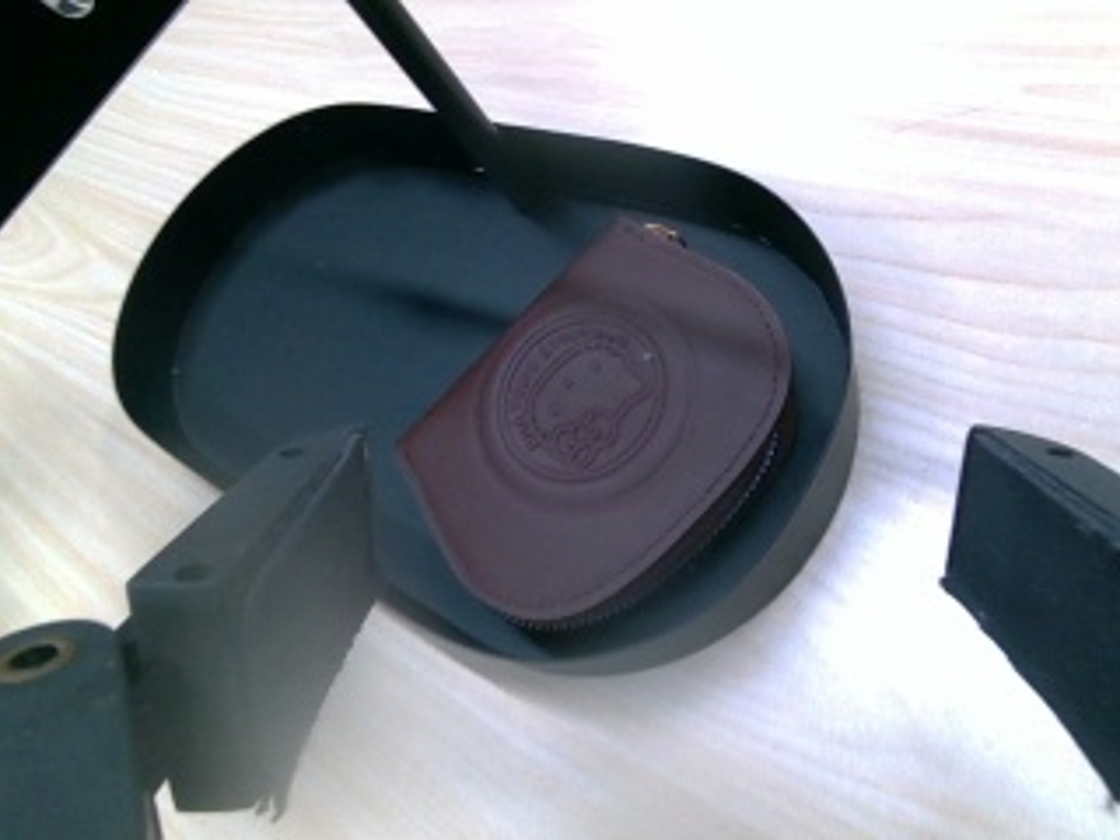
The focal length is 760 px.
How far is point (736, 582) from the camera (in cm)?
19.4
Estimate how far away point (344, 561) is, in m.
0.088
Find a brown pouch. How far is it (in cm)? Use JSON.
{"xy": [596, 446], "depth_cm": 19.6}
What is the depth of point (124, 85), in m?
0.467
